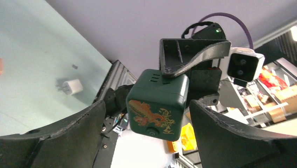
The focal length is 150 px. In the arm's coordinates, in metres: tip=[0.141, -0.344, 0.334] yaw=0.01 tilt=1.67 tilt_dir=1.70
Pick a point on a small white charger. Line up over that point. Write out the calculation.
Small white charger: at (71, 87)
Spot straight below the gripper: (147, 102)
Offset right in the picture ~ 0.004 m
Offset up in the picture ~ 0.233 m
Picture right, in the arm's axes = (cos(yaw), sin(yaw)) = (cos(0.01), sin(0.01)) = (1.000, 0.010)
Picture up, in the arm's axes = (-sin(yaw), cos(yaw)) = (-0.010, 1.000)
Move = offset right * picture right + offset up * picture up = 0.004 * (1.000, 0.010) + 0.233 * (-0.010, 1.000) = (0.002, 0.233) m
Target = tip + move = (0.141, -0.344) + (0.002, 0.233) = (0.143, -0.111) m
Distance to move = sqrt(0.002**2 + 0.233**2) = 0.233 m
Lined up before moving (within 0.02 m)? 0.233 >= 0.02, so no
